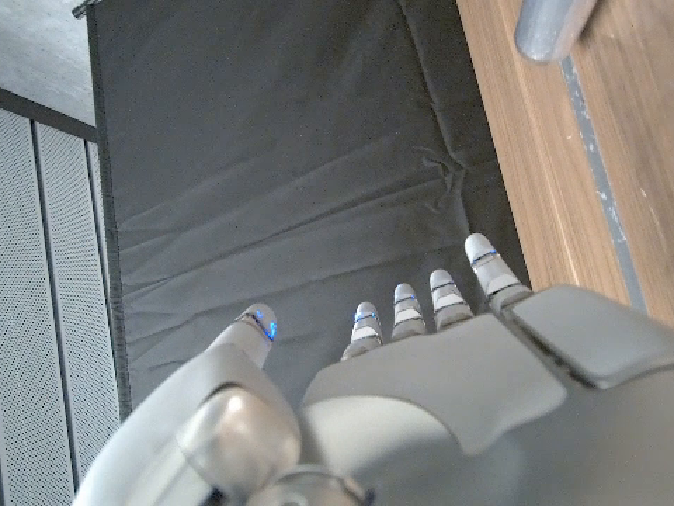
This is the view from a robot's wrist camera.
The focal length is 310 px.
depth reading for the dark curtain seen at 263,155	65 centimeters
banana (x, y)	banana not visible
camera-to-surface at 20,134 distance	132 centimeters
